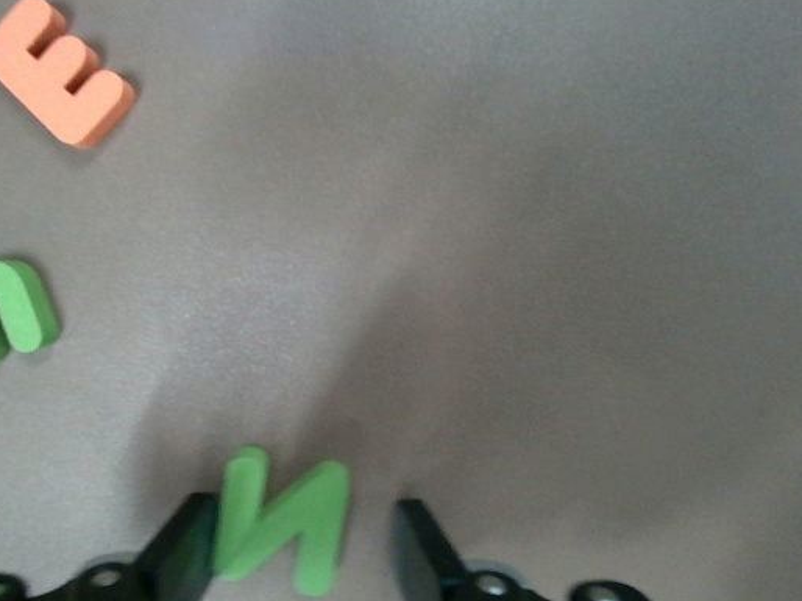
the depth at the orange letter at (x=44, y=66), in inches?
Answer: ~5.4 in
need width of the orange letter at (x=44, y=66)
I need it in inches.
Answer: ~0.8 in
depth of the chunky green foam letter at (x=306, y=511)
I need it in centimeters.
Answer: ~14.6 cm
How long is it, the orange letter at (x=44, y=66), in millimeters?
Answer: ~33 mm
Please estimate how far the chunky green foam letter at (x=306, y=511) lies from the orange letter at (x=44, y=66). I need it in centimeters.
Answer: ~12.0 cm
